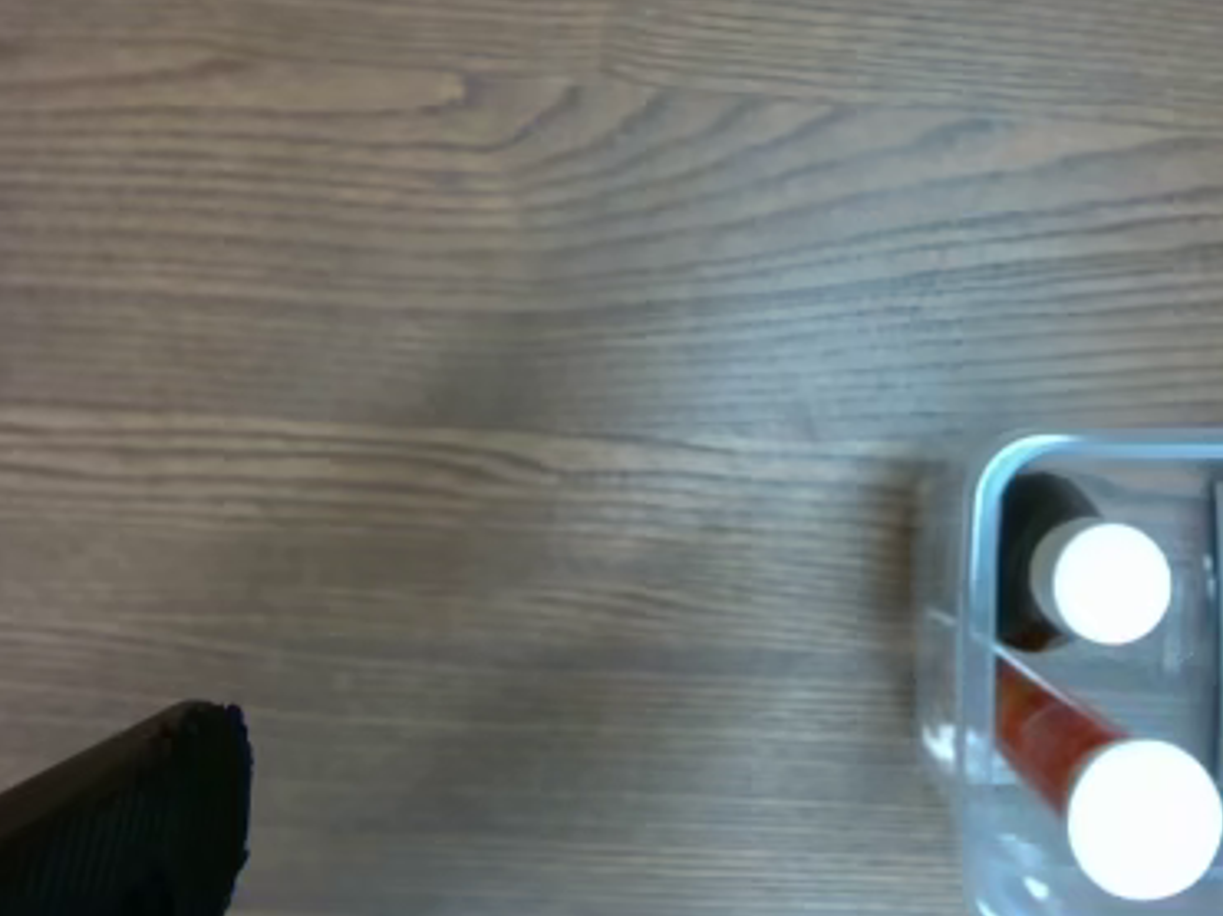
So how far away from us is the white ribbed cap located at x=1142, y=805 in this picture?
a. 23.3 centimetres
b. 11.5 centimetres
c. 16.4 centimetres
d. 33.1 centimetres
a.
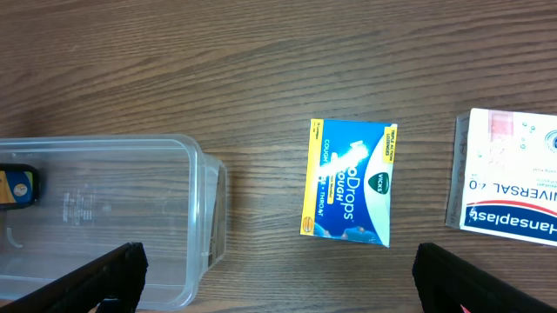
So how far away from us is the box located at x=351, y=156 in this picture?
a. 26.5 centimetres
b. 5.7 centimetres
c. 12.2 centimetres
a.
